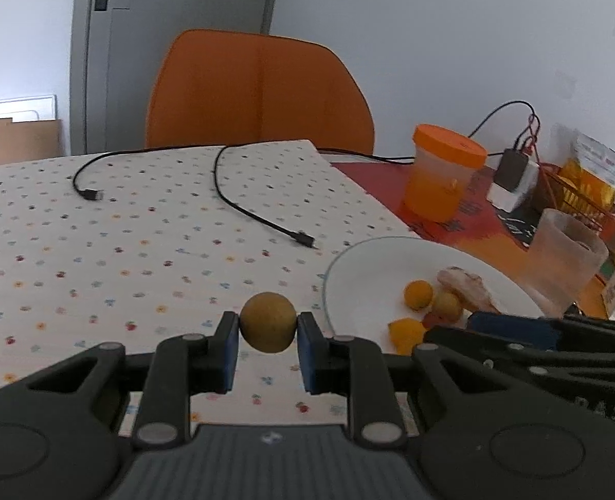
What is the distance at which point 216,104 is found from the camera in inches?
24.94

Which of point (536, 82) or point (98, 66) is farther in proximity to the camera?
point (98, 66)

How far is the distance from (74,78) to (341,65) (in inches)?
44.20

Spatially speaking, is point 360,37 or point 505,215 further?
point 360,37

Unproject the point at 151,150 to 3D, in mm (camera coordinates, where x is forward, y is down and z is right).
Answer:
(455, -129, -201)

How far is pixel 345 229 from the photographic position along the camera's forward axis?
400 mm

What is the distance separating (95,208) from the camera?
32.9cm

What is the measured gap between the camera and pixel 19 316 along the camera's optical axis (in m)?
0.205

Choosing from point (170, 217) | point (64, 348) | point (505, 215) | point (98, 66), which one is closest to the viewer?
point (64, 348)

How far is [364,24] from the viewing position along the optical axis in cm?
107.4

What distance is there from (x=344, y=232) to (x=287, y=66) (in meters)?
0.477

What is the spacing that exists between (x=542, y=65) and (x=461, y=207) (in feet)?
1.480

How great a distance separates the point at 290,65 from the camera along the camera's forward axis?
711 millimetres

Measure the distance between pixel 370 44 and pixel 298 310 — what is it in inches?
42.17

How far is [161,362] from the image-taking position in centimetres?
8.5

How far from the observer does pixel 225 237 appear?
1.107 ft

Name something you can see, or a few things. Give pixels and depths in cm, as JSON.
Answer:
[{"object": "small brown-yellow fruit", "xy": [268, 323], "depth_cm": 13.9}, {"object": "dotted tablecloth", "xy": [43, 247], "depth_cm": 26.4}, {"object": "white plate", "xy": [357, 278], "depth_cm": 29.1}]

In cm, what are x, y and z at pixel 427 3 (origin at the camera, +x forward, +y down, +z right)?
(85.5, -66.3, 34.5)
